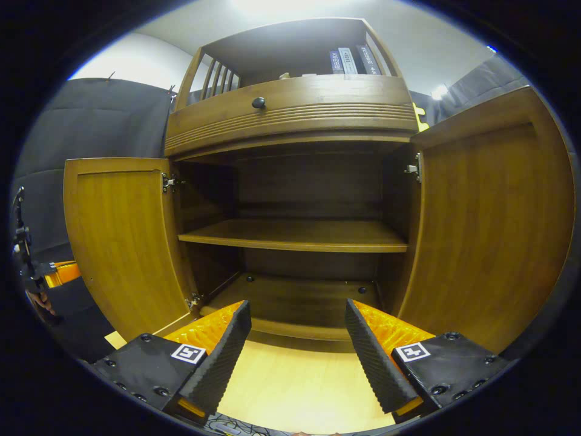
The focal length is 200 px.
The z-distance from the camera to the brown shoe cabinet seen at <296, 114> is 30 cm.
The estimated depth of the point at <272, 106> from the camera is 31 cm.
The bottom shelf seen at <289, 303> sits 58 cm from the camera.
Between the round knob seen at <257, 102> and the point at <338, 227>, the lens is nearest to the round knob seen at <257, 102>.
